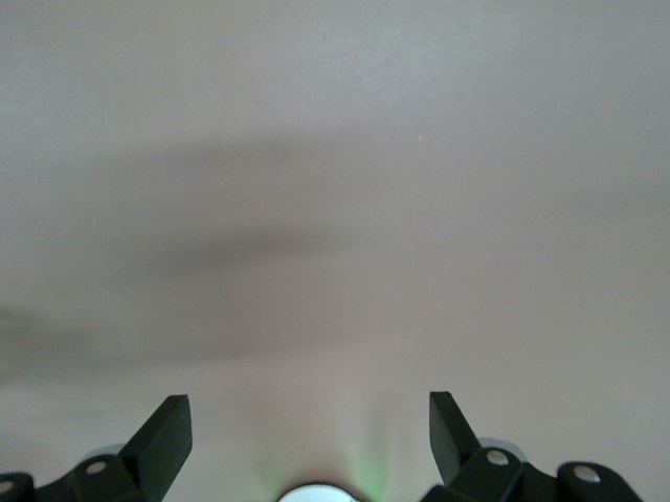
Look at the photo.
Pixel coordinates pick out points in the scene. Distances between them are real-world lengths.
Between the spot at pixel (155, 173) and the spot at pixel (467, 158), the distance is 0.379 metres.
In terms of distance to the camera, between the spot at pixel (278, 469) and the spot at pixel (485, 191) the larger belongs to the spot at pixel (278, 469).
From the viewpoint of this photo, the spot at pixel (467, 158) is 0.494 metres away.
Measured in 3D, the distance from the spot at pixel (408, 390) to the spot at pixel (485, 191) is 0.315 metres.
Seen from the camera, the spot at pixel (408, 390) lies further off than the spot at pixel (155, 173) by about 0.129 metres.
